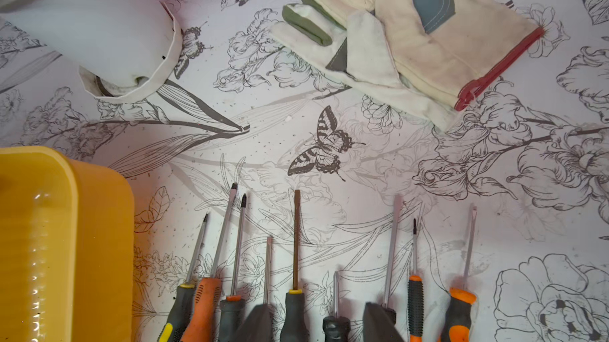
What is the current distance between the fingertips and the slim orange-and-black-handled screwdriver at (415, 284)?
14.5 cm.
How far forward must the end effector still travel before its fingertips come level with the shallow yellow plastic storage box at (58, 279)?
12.8 cm.
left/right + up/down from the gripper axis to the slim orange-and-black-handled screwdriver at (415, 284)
Right by 9.0 cm, down by 7.5 cm.
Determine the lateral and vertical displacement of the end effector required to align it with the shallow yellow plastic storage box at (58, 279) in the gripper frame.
Left by 30.4 cm, down by 11.9 cm.
